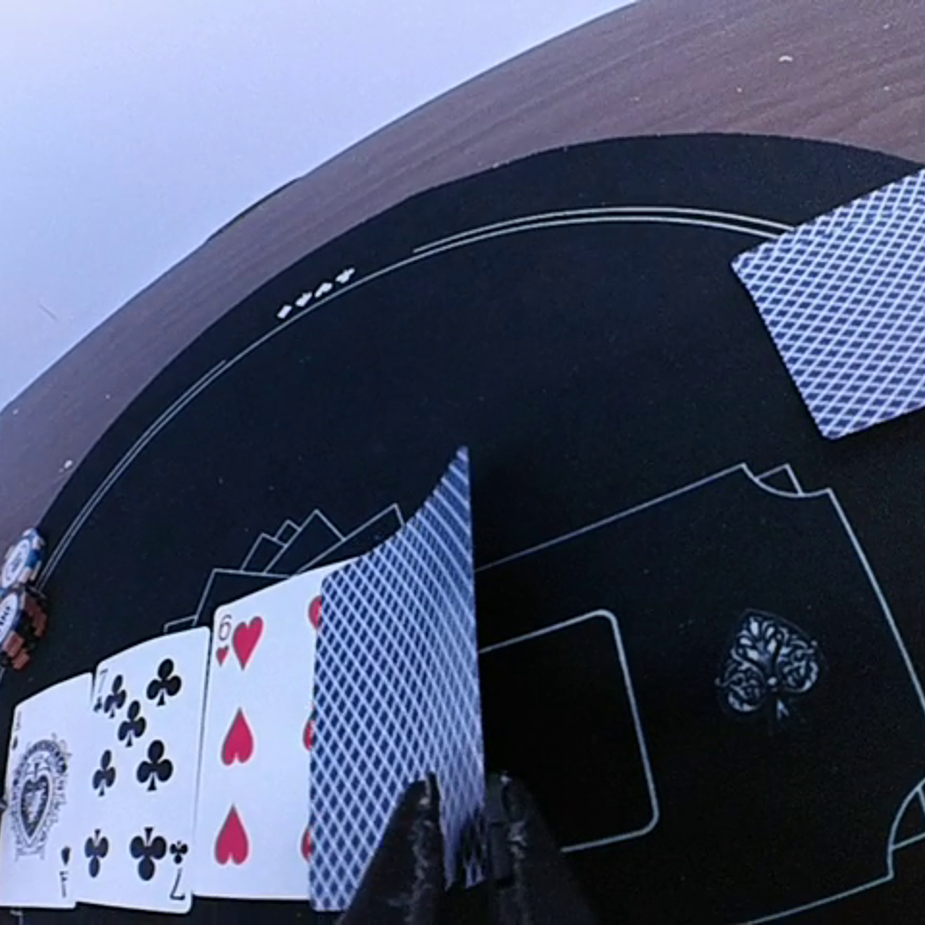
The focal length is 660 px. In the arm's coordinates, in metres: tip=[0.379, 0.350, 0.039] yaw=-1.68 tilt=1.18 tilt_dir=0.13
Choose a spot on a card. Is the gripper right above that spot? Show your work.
Card: pixel (249, 839)
Where the gripper would land: (529, 823)
Offset right in the picture: about -0.070 m
Offset up in the picture: about -0.001 m
Picture right, in the arm's axes = (cos(yaw), sin(yaw)) = (cos(-1.68), sin(-1.68)) = (-0.109, -0.994)
Picture up, in the arm's axes = (-sin(yaw), cos(yaw)) = (0.994, -0.109)
Move = offset right * picture right + offset up * picture up = -0.070 * (-0.109, -0.994) + (-0.001) * (0.994, -0.109) = (0.007, 0.070) m
Goal = tip + move = (0.379, 0.350) + (0.007, 0.070) = (0.386, 0.420) m
Distance to move = sqrt(0.007^2 + 0.070^2) = 0.070 m
Lined up (within 0.02 m)? 0.070 >= 0.02, so no
